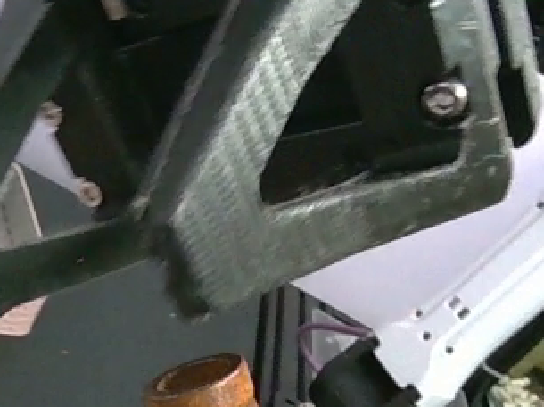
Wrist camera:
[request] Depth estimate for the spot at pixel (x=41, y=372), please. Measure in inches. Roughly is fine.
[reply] Around 20 in.
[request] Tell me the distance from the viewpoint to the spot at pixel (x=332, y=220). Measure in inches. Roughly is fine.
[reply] I'd estimate 4 in.
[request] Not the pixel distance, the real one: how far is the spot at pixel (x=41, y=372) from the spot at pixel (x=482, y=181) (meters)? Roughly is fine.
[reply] About 0.46 m.
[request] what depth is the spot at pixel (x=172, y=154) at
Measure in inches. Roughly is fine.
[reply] The depth is 3 in.
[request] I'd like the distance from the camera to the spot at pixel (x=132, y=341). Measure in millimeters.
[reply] It's 603 mm away.
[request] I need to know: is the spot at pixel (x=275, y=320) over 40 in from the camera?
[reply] No
